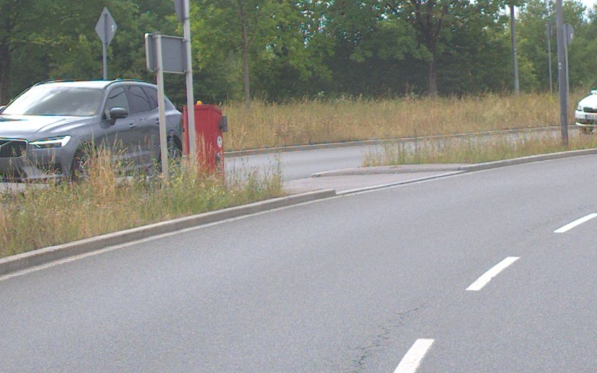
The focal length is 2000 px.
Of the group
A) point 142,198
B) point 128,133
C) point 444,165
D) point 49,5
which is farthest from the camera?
point 49,5

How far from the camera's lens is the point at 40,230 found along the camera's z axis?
17729 millimetres

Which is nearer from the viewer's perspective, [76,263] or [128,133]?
[76,263]

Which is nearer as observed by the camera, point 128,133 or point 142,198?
point 142,198

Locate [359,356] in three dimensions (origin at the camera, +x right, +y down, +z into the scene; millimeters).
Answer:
(355, 982, 11617)

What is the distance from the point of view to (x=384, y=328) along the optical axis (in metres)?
13.0

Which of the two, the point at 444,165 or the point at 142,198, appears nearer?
the point at 142,198

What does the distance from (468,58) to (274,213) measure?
49.1 meters

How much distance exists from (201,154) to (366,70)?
4503 cm

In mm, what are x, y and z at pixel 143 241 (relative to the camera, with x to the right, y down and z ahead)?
(-1475, 524, 19146)

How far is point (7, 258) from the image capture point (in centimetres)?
1670

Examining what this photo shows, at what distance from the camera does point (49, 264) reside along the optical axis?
16989mm

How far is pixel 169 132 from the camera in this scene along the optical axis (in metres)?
24.8

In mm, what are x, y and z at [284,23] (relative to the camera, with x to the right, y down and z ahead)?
(-493, -5558, 68411)

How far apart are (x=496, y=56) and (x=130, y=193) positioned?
49180 mm

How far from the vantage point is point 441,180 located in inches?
1185

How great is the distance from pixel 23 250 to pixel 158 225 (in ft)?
10.7

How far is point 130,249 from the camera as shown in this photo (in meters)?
18.4

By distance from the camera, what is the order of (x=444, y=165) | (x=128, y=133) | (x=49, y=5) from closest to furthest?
(x=128, y=133) → (x=444, y=165) → (x=49, y=5)

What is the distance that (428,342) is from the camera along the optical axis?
12.2 meters

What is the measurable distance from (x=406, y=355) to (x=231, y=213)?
10552 millimetres

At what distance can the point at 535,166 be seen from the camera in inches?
1319

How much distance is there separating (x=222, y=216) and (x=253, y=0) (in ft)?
134
